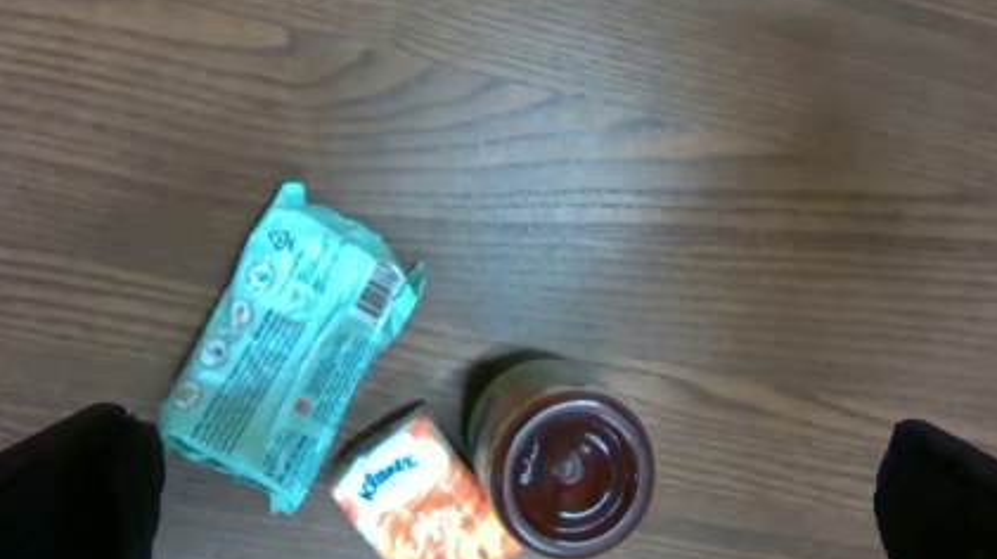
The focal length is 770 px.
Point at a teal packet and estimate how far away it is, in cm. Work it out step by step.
Position in the image: (323, 294)
Opposite edges: (218, 470), (358, 226)
Apparent span = sqrt((358 - 218)^2 + (470 - 226)^2) = 281 px
True span: about 11.5 cm
Distance = focal length * true span / apparent span = 770 * 11.5 / 281 = 31.5 cm
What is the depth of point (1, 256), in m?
0.331
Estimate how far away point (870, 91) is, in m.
0.406
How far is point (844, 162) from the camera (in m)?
0.401
